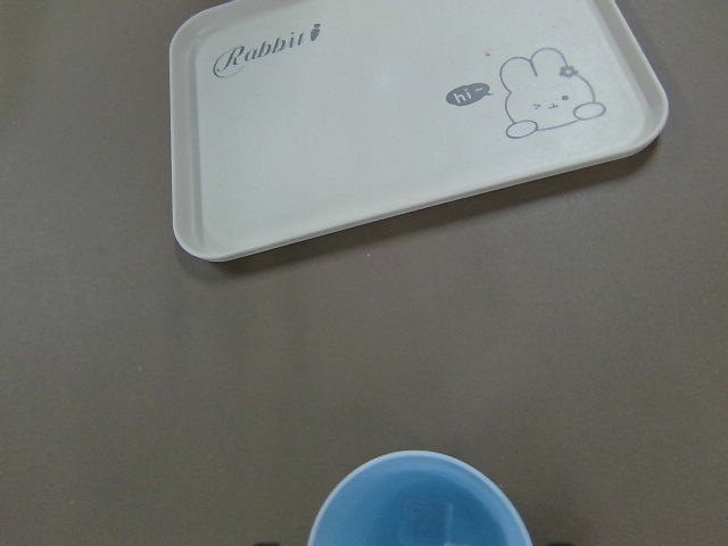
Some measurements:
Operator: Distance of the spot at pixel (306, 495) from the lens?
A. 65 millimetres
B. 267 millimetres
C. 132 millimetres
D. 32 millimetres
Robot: B
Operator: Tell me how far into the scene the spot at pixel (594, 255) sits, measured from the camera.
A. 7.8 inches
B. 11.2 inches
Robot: B
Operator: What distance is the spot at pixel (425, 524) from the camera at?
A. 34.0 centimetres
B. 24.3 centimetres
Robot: B
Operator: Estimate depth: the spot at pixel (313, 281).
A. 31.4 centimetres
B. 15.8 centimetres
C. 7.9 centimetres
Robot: A
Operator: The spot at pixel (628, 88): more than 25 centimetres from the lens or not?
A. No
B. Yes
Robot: B
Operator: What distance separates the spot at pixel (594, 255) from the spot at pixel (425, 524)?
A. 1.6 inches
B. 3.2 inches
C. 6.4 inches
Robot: C
